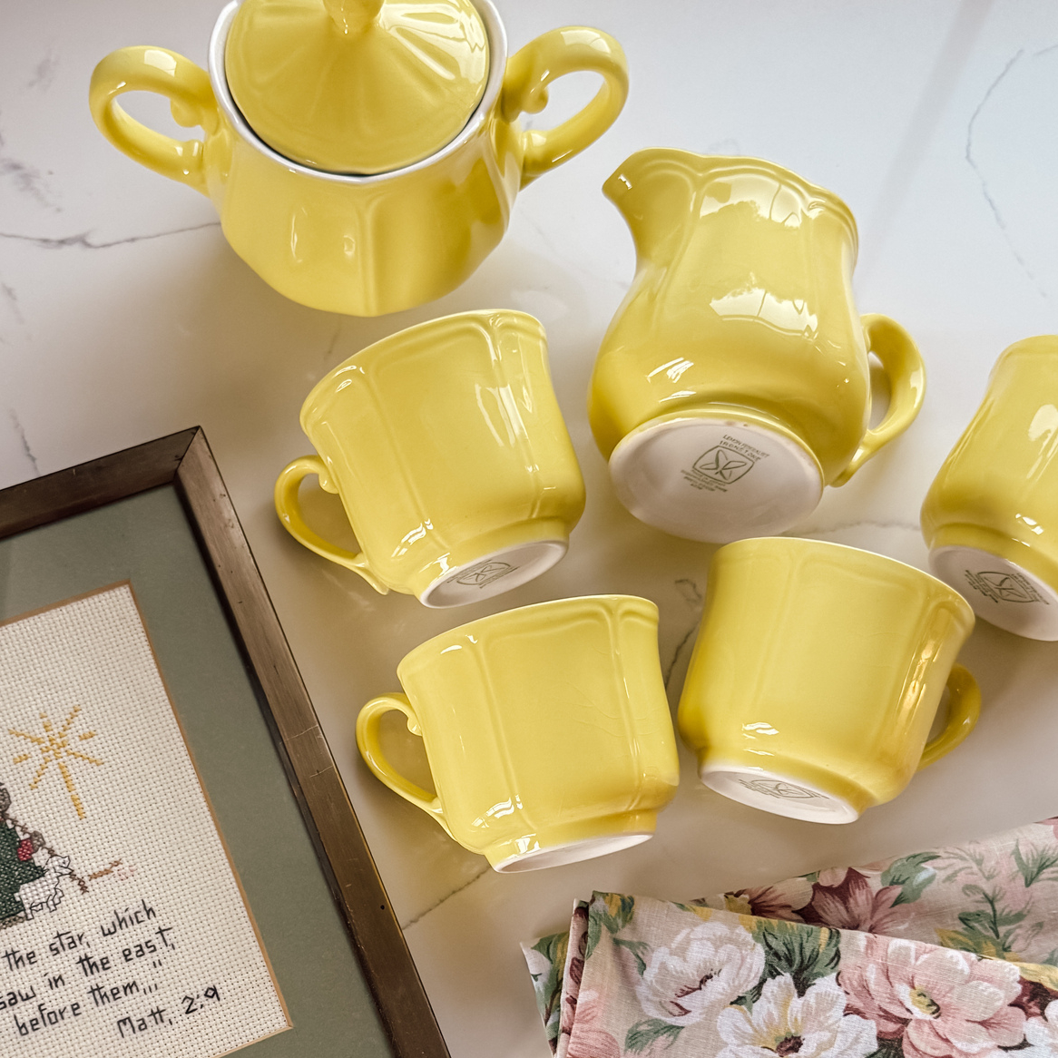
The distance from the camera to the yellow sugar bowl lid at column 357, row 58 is 52.6 cm.
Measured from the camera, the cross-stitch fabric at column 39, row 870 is 59.3 cm away.
